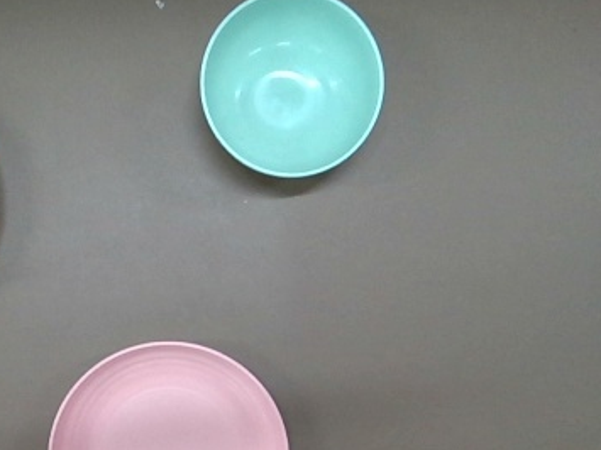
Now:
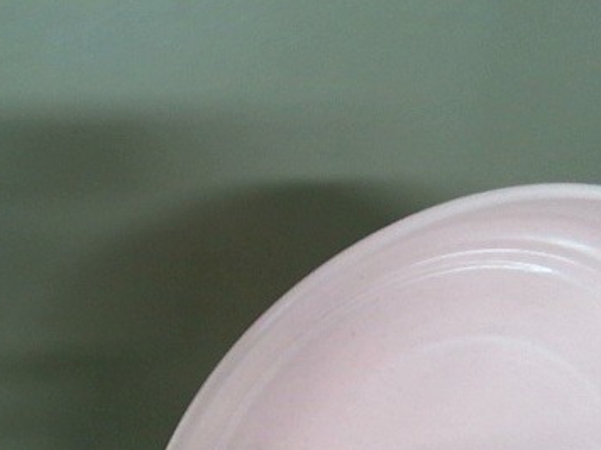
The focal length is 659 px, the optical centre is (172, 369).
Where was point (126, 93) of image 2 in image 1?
[117, 335]
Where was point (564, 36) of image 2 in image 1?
[321, 281]
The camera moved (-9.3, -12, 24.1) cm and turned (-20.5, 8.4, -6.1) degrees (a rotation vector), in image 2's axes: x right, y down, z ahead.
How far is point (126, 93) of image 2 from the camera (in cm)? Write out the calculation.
Same point in image 1: (117, 335)
Lens distortion: small
Corrected for the turn = (117, 335) rotated by (20.5, -8.4, 6.1) degrees = (25, 67)
Parallax in x = 25 - 126 = -101 px
Pixels from centre = 25 - 172 = -147 px
Depth = (focal length × move right - pixels from centre × move ahead) / parallax = (659 × (-9.3) - (-147) × 24.1) / (-101) = (-6128.7 - (-3542.7)) / (-101) = -2586 / (-101) = 25.6 cm
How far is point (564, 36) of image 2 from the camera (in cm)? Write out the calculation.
Same point in image 1: (321, 281)
Lens distortion: small
Corrected for the turn = (321, 281) rotated by (20.5, -8.4, 6.1) degrees = (255, 37)
Parallax in x = 255 - 564 = -309 px
Pixels from centre = 255 - 172 = 83 px
Depth = (focal length × move right - pixels from centre × move ahead) / parallax = (659 × (-9.3) - 83 × 24.1) / (-309) = (-6128.7 - 2000.3) / (-309) = -8129 / (-309) = 26.3 cm
